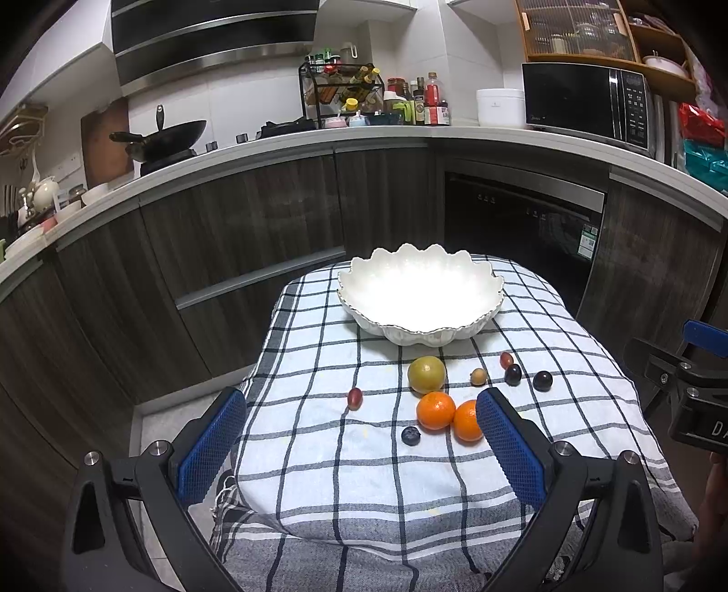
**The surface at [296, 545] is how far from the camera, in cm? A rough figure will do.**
About 19 centimeters

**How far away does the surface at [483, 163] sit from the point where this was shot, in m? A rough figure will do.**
About 0.73 meters

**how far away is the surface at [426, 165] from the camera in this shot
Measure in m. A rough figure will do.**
About 0.91 meters

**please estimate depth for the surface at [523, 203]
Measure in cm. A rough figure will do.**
About 66 centimeters

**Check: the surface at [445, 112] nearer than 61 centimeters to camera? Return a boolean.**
False

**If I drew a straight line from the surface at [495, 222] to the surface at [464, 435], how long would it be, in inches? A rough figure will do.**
About 29 inches

